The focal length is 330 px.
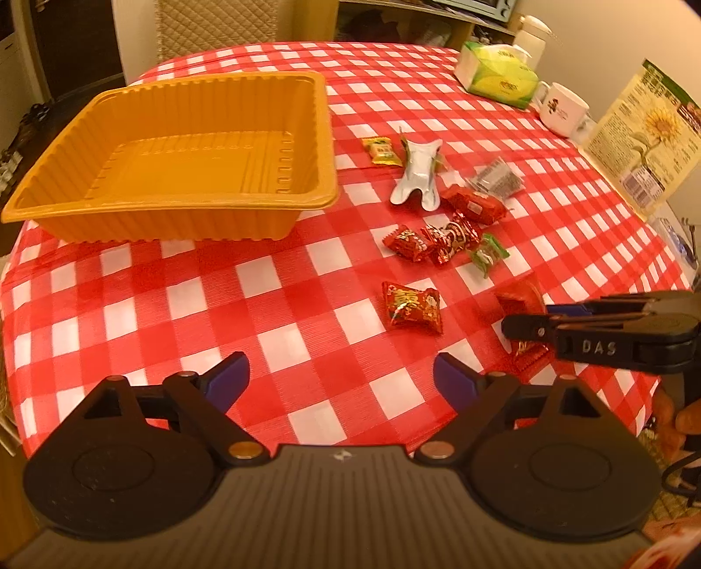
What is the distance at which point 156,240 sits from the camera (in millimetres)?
232

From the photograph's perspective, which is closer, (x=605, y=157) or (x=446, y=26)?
(x=605, y=157)

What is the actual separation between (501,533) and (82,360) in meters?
0.25

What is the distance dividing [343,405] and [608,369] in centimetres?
25.1

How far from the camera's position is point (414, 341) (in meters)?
0.22

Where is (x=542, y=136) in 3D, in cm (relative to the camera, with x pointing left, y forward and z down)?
(-34.4, 44.8, -24.1)

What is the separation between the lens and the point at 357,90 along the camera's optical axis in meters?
0.42

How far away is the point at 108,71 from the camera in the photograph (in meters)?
1.81

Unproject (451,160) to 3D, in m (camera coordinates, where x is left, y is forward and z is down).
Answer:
(-0.123, 0.340, -0.131)

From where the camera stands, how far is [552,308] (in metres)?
0.21

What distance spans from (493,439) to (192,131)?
0.38m

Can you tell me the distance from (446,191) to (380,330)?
0.544ft

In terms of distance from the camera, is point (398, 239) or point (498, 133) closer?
point (398, 239)

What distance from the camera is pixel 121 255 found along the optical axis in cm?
22.0

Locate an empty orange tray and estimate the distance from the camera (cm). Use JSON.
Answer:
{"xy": [206, 144], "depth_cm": 30.6}

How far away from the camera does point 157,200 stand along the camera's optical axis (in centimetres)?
17.0

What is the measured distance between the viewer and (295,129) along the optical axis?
12.60 inches

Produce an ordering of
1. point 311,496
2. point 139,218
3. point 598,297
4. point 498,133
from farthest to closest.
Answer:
point 498,133 → point 598,297 → point 139,218 → point 311,496

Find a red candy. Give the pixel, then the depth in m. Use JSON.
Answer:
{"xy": [412, 304], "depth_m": 0.214}

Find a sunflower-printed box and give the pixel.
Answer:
[648,135]

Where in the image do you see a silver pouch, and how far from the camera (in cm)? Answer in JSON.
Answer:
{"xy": [416, 177], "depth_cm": 28.2}
